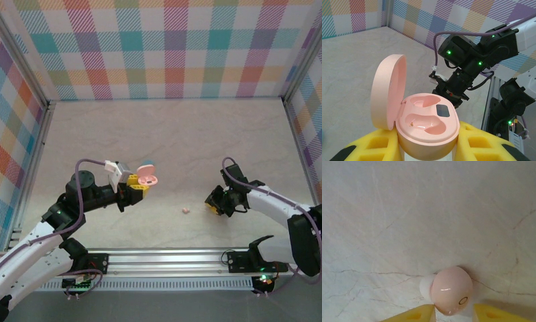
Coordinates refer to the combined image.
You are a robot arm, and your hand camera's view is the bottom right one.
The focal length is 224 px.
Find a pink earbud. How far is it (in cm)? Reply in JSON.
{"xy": [451, 289], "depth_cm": 8.3}
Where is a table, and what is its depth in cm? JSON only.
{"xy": [440, 179], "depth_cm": 7.2}
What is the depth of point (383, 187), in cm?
8.5
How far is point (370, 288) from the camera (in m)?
0.136
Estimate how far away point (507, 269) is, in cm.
7.9
